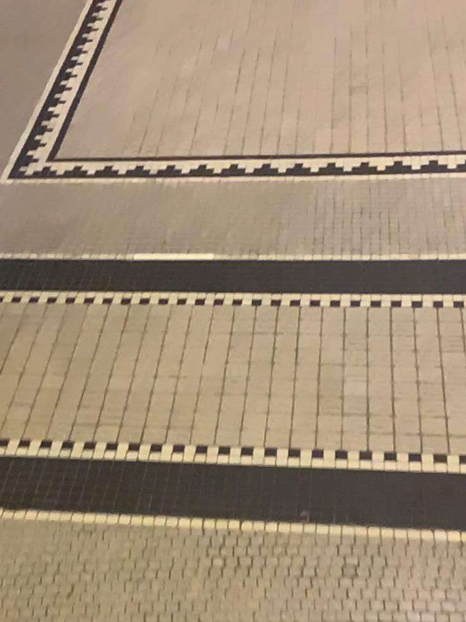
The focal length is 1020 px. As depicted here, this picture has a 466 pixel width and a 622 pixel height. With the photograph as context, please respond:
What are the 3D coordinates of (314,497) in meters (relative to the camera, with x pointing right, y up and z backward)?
(0.13, -0.31, -1.68)

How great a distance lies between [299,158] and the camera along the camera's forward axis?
2.54 metres

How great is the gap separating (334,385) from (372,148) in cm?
87

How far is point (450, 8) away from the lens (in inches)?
125

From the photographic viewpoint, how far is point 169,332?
203cm

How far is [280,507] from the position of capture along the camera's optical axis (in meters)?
1.67

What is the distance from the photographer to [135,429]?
5.94 feet

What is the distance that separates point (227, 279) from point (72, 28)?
1.49m

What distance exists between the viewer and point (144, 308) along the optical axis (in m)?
2.10

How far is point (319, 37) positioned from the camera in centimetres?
309

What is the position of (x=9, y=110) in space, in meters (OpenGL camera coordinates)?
(-0.62, 0.56, -2.84)

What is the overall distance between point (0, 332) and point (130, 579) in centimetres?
70

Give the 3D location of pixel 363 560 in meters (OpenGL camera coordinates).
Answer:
(0.20, -0.38, -1.57)

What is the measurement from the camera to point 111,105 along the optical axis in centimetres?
282

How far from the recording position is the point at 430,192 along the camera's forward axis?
239 centimetres
